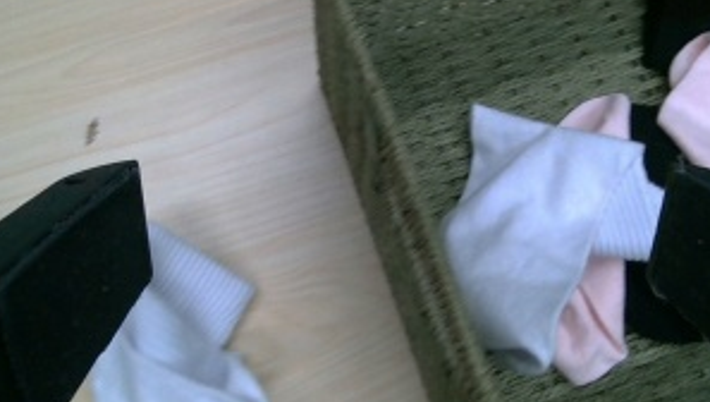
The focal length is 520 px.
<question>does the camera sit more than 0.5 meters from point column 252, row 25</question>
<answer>No.</answer>
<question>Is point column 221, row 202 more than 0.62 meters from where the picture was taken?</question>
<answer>No.</answer>
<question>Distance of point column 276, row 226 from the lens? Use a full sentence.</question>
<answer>In camera coordinates, point column 276, row 226 has a depth of 0.285 meters.</answer>
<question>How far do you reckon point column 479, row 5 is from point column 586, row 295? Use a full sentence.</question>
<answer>A straight line from point column 479, row 5 to point column 586, row 295 would be 0.166 meters long.</answer>
